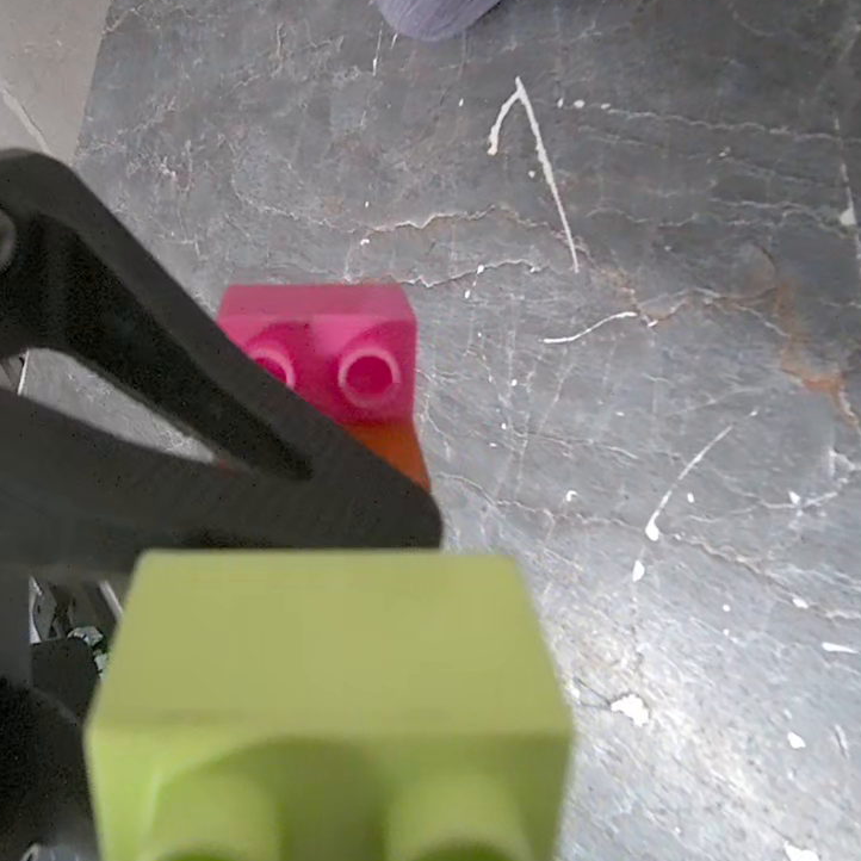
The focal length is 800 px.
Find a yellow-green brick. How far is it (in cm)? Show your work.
Position in the image: (329, 728)
Edge pixels: (97, 824), (557, 827)
Size in the image = sqrt((557 - 97)**2 + (827 - 824)**2) = 460 px
Physical size ~ 3.5 cm
Depth = focal length * physical size / size in the image = 800 * 3.5 / 460 = 6.1 cm
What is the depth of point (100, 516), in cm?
7.2
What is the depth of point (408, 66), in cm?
31.8
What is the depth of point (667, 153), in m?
0.238
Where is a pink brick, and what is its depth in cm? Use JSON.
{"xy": [361, 370], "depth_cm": 12.4}
